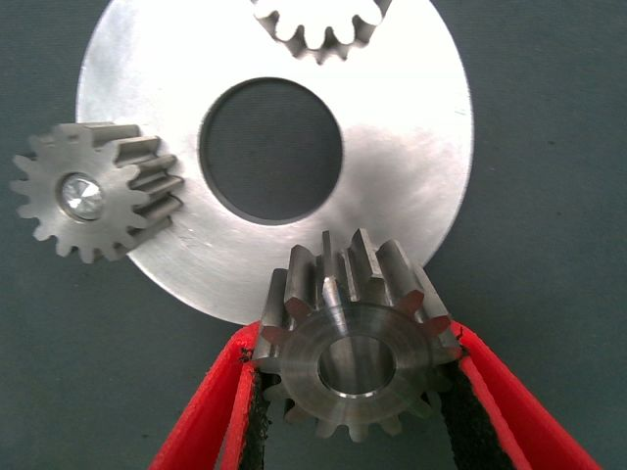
[request] distance from camera to the spot at (525,156)? [m]
[reply] roughly 0.130 metres
[request] distance from camera to the spot at (37,347)? [m]
[reply] roughly 0.164 metres
[request] distance from camera to the spot at (153,373)? [m]
[reply] roughly 0.165 metres
[request] distance from camera to the spot at (585,297)? [m]
[reply] roughly 0.146 metres
[request] distance from camera to the spot at (521,262)? [m]
[reply] roughly 0.142 metres
[request] distance from camera to the spot at (97,228)? [m]
[reply] roughly 0.109 metres
